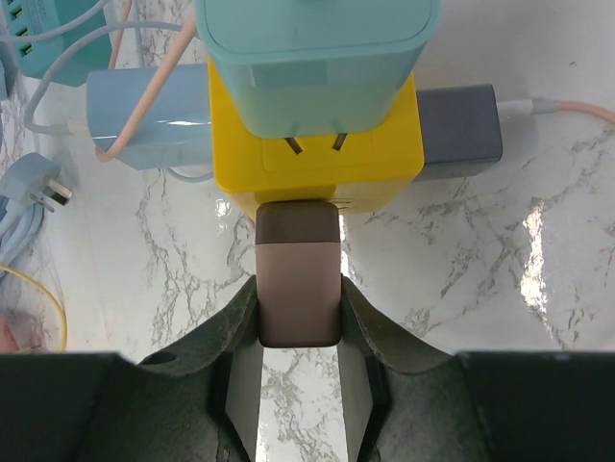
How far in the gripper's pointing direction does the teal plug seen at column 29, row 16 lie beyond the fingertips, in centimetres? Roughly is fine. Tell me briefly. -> 16cm along the approach axis.
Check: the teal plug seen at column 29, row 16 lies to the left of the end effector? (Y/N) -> Y
